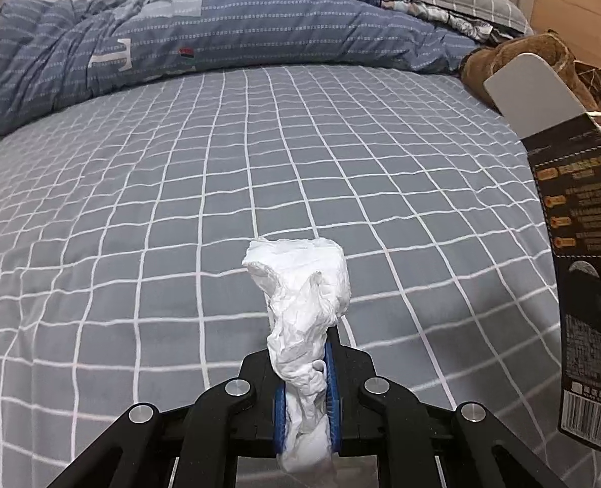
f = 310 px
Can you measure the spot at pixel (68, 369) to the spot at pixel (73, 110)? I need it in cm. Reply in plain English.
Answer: My estimate is 74.1 cm.
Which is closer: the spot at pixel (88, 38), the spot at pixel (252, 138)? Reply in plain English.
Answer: Pretty sure it's the spot at pixel (252, 138).
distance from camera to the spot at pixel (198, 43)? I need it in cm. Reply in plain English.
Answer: The spot at pixel (198, 43) sits about 59.0 cm away.
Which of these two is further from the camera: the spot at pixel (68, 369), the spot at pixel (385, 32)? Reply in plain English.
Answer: The spot at pixel (385, 32).
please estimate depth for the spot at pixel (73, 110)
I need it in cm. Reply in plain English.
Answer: Around 58.7 cm.
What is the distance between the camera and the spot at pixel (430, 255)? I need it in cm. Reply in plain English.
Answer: Roughly 24.3 cm from the viewpoint.
